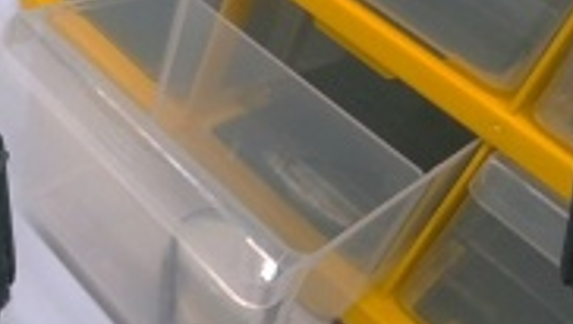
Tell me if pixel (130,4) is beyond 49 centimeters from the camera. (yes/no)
no
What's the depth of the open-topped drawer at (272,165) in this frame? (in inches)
10.1
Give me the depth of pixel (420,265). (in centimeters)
26.3
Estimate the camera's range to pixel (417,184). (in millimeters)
203
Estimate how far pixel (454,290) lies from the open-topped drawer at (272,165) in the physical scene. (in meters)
0.080
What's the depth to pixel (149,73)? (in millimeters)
265
